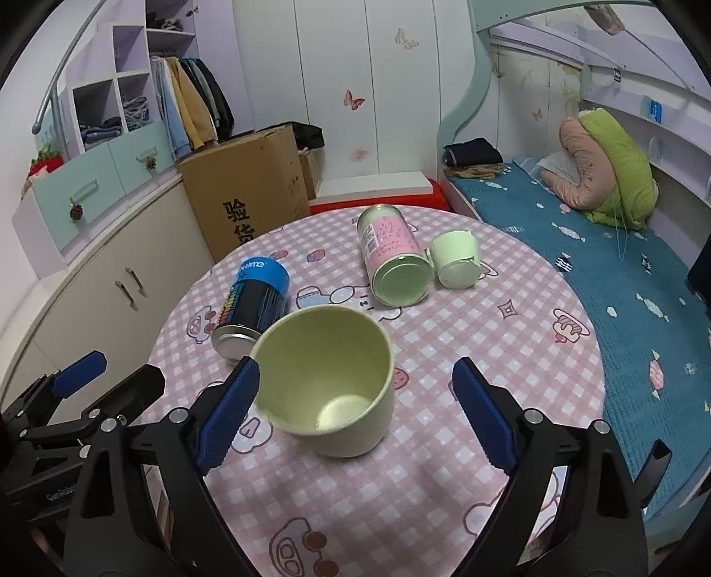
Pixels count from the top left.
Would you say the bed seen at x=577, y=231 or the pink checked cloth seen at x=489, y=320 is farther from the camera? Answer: bed
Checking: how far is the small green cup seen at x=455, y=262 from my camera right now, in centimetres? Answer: 28.2
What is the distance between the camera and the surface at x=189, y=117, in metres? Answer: 0.907
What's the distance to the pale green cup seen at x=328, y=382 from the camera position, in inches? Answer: 7.8
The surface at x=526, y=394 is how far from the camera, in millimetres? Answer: 196
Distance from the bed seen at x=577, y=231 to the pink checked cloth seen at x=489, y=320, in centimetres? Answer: 106.1
